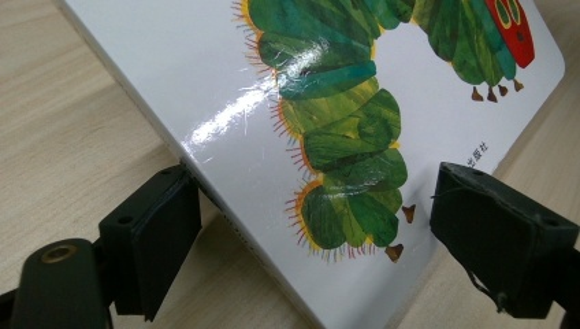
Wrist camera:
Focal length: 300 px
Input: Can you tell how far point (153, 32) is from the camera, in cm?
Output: 6.9 centimeters.
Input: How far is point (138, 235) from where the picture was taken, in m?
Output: 0.059 meters.
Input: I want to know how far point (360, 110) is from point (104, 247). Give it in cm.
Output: 7.2 centimeters.
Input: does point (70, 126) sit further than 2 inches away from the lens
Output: Yes.
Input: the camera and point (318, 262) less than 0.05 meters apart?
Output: No.
